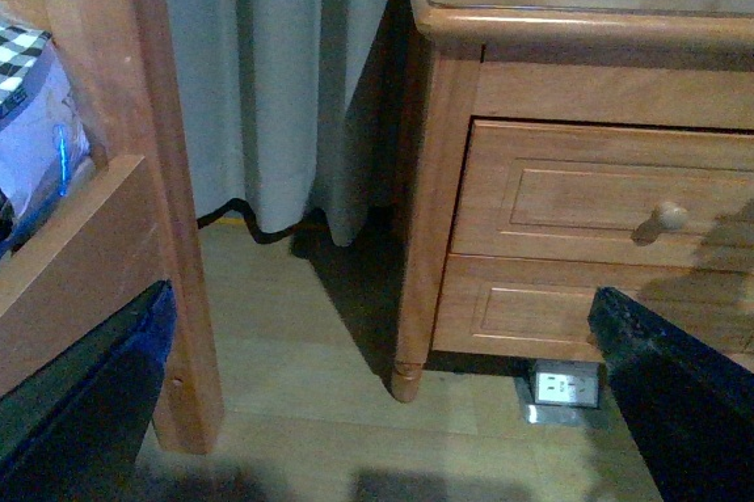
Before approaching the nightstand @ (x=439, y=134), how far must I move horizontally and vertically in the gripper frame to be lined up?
0.081 metres to the right / 0.107 metres down
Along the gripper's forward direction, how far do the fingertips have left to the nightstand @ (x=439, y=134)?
Around 0.331 metres
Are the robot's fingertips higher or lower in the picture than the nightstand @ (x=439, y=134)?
Lower
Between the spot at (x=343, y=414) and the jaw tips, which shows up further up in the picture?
The jaw tips
